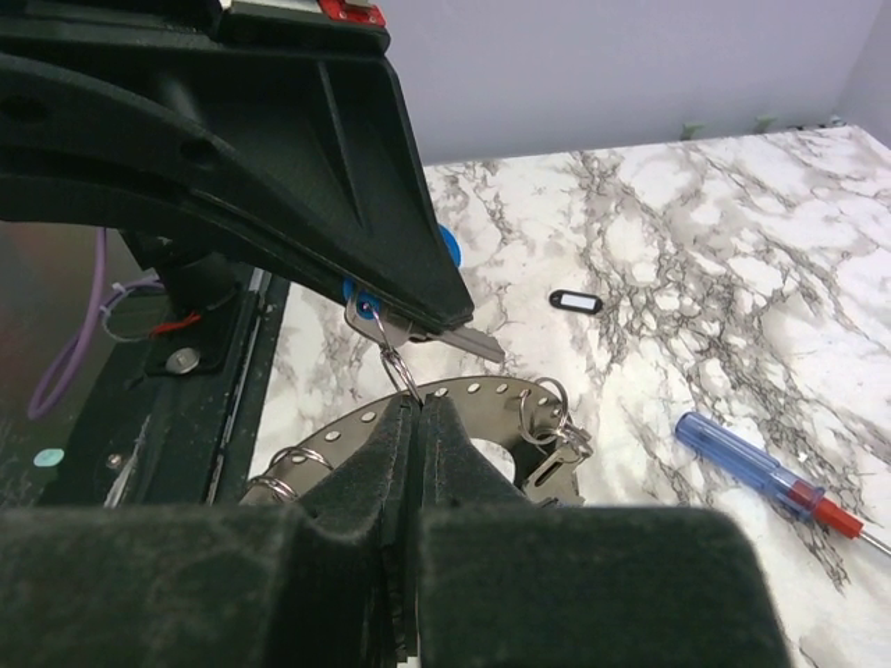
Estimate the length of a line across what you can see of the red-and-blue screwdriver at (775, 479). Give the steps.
Real span ~ 2.2 cm
Edge pixels: (766, 495), (784, 467)
Span in the image = sqrt((784 - 766)**2 + (495 - 467)**2) = 33 px
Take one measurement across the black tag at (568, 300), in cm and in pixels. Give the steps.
Real span ~ 4.9 cm
Edge pixels: (549, 296), (602, 307)
Span in the image = sqrt((602 - 549)**2 + (307 - 296)**2) = 54 px
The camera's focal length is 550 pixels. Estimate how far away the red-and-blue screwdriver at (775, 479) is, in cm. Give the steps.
Distance = focal length * real span / span in the image = 550 * 2.2 / 33 = 36.7 cm
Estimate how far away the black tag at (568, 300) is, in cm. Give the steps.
Distance = focal length * real span / span in the image = 550 * 4.9 / 54 = 49.9 cm
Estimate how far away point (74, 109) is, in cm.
10.9
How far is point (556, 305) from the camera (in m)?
0.502
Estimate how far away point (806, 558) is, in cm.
33.2
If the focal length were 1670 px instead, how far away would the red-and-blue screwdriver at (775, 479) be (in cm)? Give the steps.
Distance = focal length * real span / span in the image = 1670 * 2.2 / 33 = 111.3 cm
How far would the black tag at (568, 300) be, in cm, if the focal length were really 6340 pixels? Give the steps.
Distance = focal length * real span / span in the image = 6340 * 4.9 / 54 = 575.3 cm
